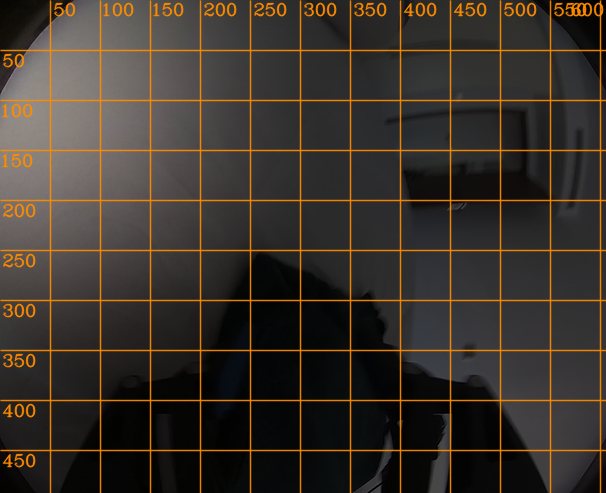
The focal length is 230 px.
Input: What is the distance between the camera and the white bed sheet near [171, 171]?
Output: 3.8 in
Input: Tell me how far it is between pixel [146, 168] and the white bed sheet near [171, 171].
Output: 0.6 in
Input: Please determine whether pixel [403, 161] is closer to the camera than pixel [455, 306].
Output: Nope
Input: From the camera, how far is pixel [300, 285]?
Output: 6.7 in
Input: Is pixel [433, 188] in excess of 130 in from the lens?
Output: Nope
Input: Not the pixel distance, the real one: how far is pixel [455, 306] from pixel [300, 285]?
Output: 69.4 in
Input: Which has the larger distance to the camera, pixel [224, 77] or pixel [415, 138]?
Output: Pixel [415, 138]
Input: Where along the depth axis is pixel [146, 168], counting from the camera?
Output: 3.3 in
